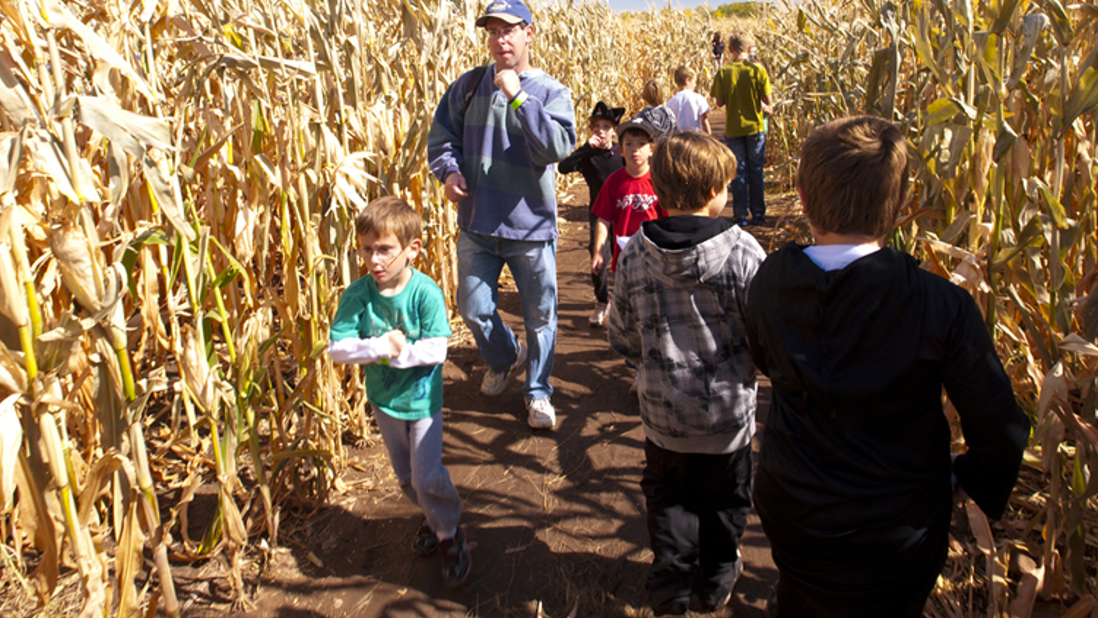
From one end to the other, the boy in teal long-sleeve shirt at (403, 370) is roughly 3.6 ft.
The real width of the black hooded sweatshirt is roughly 1.7 ft.
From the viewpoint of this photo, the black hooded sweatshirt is 5.0 ft away.
